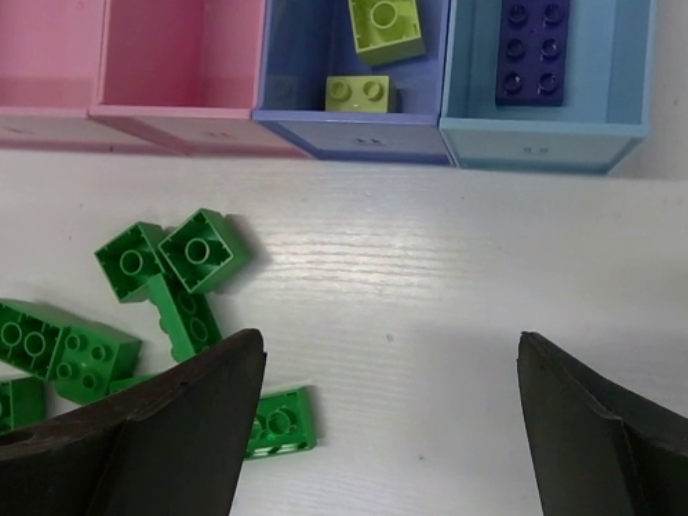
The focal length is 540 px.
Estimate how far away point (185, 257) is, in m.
0.283
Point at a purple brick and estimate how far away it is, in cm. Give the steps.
Pixel: (532, 46)
Opposite edges: (501, 34), (567, 38)
Size in the image = sqrt((567 - 501)^2 + (38 - 34)^2) = 66 px
Real size ≈ 3.1 cm
Depth = focal length * real size / size in the image = 540 * 3.1 / 66 = 25.4 cm
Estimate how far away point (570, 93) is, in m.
0.260
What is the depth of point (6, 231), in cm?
31.9
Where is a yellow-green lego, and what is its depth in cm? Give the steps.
Pixel: (383, 7)
Opposite edges: (352, 27), (417, 14)
Size in the image = sqrt((417 - 352)^2 + (27 - 14)^2) = 66 px
Real size ≈ 3.1 cm
Depth = focal length * real size / size in the image = 540 * 3.1 / 66 = 25.4 cm
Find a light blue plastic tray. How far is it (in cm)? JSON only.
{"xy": [582, 135], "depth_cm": 19.5}
